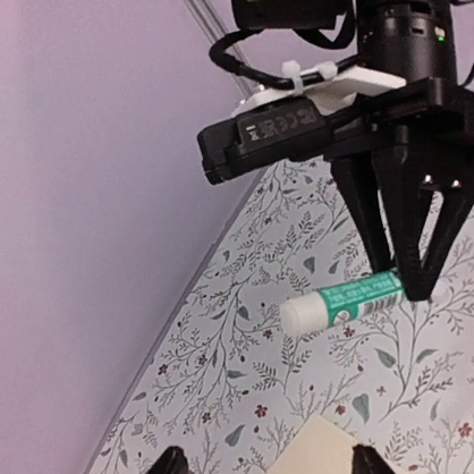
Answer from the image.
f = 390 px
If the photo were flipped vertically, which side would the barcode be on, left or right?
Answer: Right.
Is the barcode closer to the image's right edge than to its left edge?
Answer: Yes.
